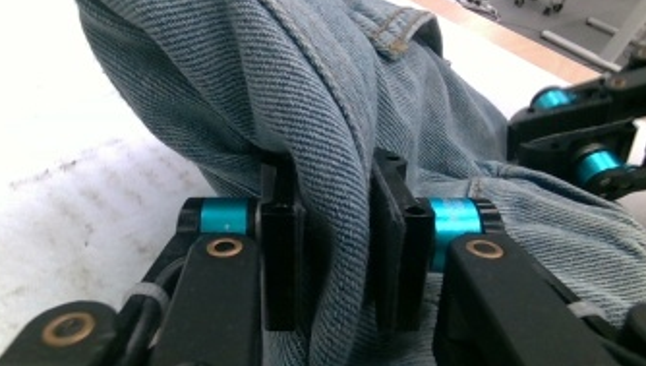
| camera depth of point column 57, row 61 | 21.8 centimetres |
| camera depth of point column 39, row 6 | 25.4 centimetres |
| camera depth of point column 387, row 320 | 9.0 centimetres |
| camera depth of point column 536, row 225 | 12.9 centimetres |
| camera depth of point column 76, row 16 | 25.5 centimetres |
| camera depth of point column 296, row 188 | 8.9 centimetres |
